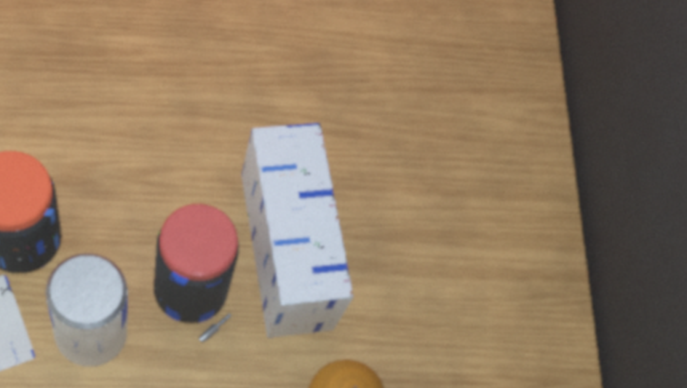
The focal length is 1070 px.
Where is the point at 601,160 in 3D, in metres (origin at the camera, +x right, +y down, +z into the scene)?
(0.255, -0.033, 1.086)

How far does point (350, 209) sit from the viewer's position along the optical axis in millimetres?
1058

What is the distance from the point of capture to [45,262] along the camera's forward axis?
0.962 metres

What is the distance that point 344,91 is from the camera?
3.652ft

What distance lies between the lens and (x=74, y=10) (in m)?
1.094

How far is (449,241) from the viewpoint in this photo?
1.064 metres

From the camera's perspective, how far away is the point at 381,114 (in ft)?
3.642

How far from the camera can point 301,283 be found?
911 millimetres

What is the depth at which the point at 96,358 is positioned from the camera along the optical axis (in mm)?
918

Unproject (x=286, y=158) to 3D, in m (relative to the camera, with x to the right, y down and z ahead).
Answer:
(-0.051, -0.032, 0.958)

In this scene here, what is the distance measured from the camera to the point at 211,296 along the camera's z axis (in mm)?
913
